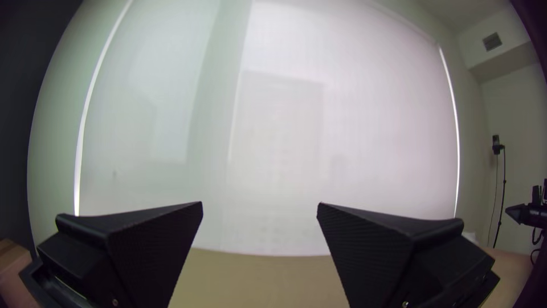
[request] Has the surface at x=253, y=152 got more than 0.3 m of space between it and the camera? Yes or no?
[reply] Yes
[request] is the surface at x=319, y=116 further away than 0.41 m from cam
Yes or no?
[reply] Yes
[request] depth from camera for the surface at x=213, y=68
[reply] Around 0.599 m
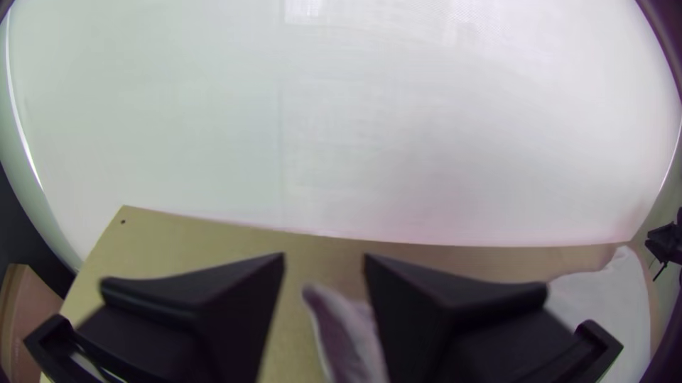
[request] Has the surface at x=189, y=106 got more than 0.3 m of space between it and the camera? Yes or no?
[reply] No
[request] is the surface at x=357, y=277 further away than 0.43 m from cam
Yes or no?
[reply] No
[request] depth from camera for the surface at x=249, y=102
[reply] Around 0.175 m
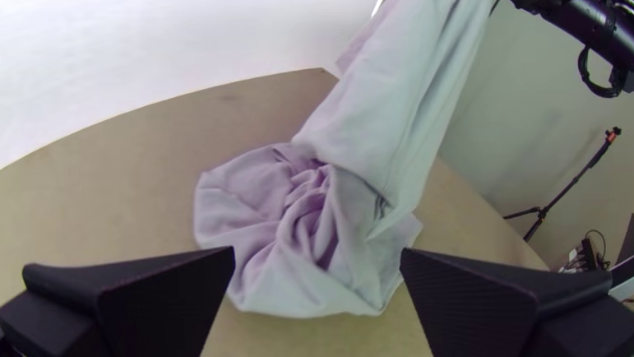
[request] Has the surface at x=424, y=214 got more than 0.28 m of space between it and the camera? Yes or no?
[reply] Yes
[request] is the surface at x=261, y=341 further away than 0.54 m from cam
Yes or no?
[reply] No
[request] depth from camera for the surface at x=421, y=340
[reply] Around 0.272 m
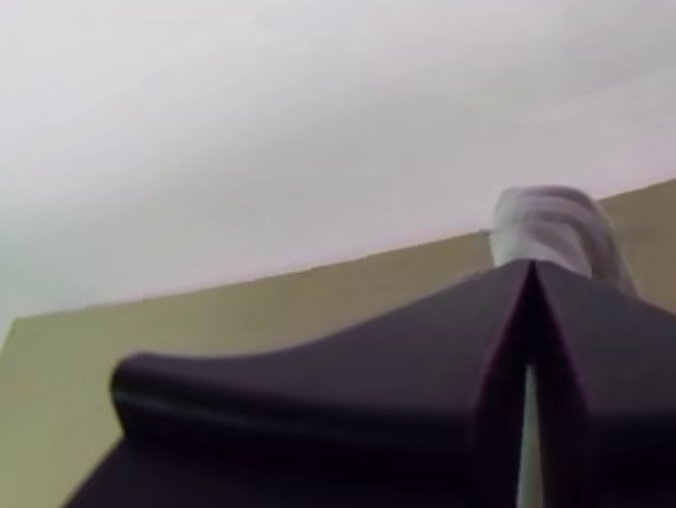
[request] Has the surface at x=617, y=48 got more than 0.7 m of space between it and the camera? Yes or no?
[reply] No
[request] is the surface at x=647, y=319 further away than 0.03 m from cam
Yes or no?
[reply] Yes
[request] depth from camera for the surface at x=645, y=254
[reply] Around 0.350 m
